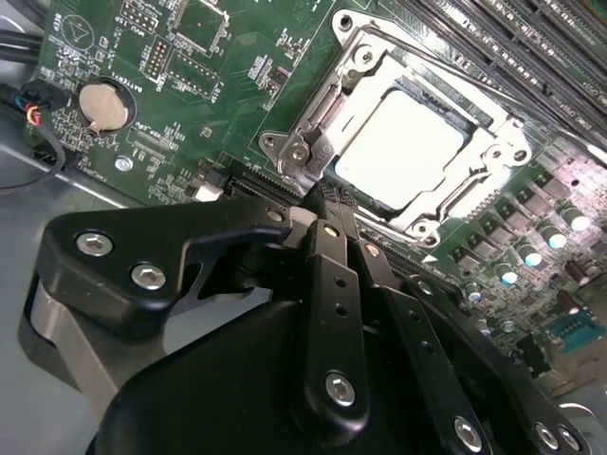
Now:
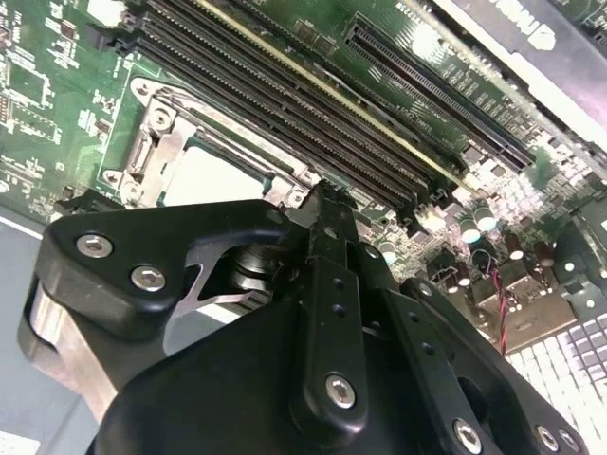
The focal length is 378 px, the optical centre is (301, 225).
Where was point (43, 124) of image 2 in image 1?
[202, 77]
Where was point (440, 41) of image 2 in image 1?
out of view
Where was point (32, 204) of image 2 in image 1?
[154, 186]
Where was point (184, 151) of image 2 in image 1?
[381, 98]
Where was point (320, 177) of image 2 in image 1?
[523, 128]
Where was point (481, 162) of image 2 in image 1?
out of view
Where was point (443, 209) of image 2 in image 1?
out of view
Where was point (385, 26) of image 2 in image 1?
out of view
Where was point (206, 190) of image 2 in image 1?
[393, 148]
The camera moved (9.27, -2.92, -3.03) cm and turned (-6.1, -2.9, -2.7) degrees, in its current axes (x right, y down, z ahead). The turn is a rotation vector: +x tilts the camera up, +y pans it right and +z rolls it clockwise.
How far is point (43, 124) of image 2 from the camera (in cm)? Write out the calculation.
Same point in image 1: (202, 77)
Lens distortion: small
Corrected for the turn = (202, 77) rotated by (6.1, 2.9, 2.7) degrees = (226, 26)
Shift in x = 226 − 43 = 183 px
Pixels from centre = 226 − 301 = -75 px
Depth = (focal length × move right − pixels from centre × move ahead) ÷ shift = (378 × 9.27 − (-75) × (-3.03)) ÷ 183 = (3504.06 − 227.25) ÷ 183 = 3276.81 ÷ 183 = 17.9 cm
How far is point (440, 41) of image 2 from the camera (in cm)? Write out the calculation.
Same point in image 1: out of view, so can't triangulate
Estimated depth ≈ 13.2 cm
